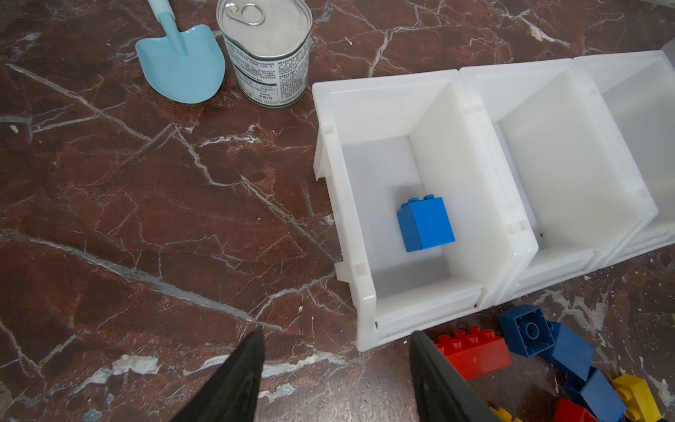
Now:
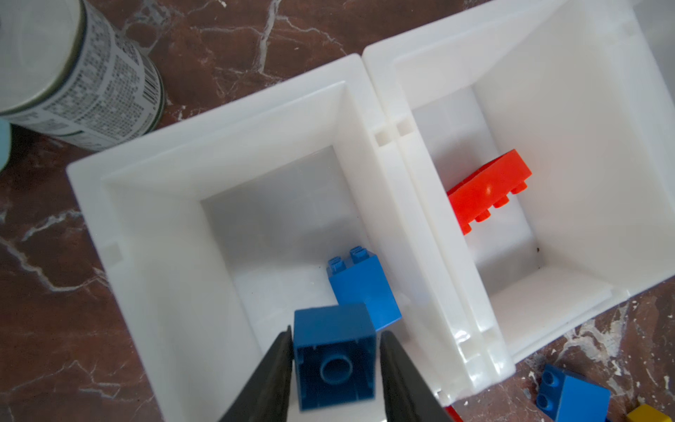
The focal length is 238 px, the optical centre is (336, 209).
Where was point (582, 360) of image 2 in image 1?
[576, 327]
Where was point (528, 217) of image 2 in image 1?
[535, 210]
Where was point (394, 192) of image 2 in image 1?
[473, 138]
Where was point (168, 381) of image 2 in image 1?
[348, 201]
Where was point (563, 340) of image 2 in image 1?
[561, 307]
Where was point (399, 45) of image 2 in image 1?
[477, 71]
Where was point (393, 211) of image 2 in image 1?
[469, 150]
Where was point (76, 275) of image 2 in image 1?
[228, 177]
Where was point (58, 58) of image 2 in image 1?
[296, 41]
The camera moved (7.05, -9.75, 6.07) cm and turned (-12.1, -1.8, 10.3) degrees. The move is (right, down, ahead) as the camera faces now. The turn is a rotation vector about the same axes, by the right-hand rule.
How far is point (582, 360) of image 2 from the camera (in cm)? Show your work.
Match in image 1: (576, 327)
Lens distortion: small, but non-square pixels can throw off triangulation
Depth ≈ 18.9 cm
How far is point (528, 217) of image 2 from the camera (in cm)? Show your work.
Match in image 1: (535, 210)
Lens distortion: small
With the camera's turn undone = (535, 210) rotated by (12.1, 1.8, -10.3) degrees = (548, 119)
Shift in y = 119 - 217 = -98 px
Pixels from centre = 119 - 209 = -90 px
Depth = (focal length · move down - pixels from centre · move ahead) / shift = (238 · (-9.75) - (-90) · 6.07) / (-98) = (-2320.5 - (-546.3)) / (-98) = -1774.2 / (-98) = 18.1 cm
